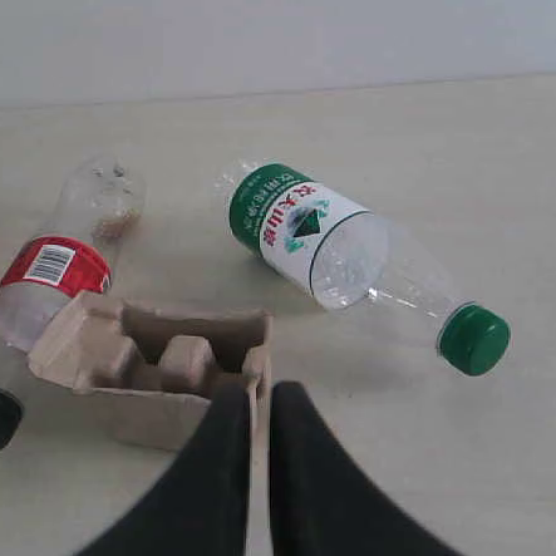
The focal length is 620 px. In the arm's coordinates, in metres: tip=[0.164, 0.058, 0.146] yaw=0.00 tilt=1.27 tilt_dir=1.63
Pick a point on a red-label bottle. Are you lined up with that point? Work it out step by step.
Red-label bottle: pixel (44, 306)
Going straight down, the gripper lands: below the picture
Gap right in the picture ≈ -0.144 m
Gap up in the picture ≈ 0.189 m
Picture right, in the arm's axes = (cos(yaw), sin(yaw)) = (cos(0.00), sin(0.00)) = (1.000, 0.000)
Picture up, in the arm's axes = (-sin(yaw), cos(yaw)) = (0.000, 1.000)
Move = gap right × picture right + gap up × picture up = -0.144 × (1.000, 0.000) + 0.189 × (0.000, 1.000) = (-0.144, 0.189) m
New position = tip + move = (0.164, 0.058) + (-0.144, 0.189) = (0.020, 0.247) m
Length of the move = √((-0.144)² + 0.189²) = 0.238 m
Lined up (within 0.02 m)? 0.238 ≥ 0.02, so no
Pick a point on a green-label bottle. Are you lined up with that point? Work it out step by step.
Green-label bottle: pixel (345, 255)
Going straight down, the gripper lands: below the picture
Gap right in the picture ≈ 0.031 m
Gap up in the picture ≈ 0.215 m
Picture right, in the arm's axes = (cos(yaw), sin(yaw)) = (cos(0.00), sin(0.00)) = (1.000, 0.000)
Picture up, in the arm's axes = (-sin(yaw), cos(yaw)) = (0.000, 1.000)
Move = gap right × picture right + gap up × picture up = 0.031 × (1.000, 0.000) + 0.215 × (0.000, 1.000) = (0.031, 0.215) m
New position = tip + move = (0.164, 0.058) + (0.031, 0.215) = (0.195, 0.273) m
Length of the move = √(0.031² + 0.215²) = 0.217 m
Lined up (within 0.02 m)? 0.217 ≥ 0.02, so no
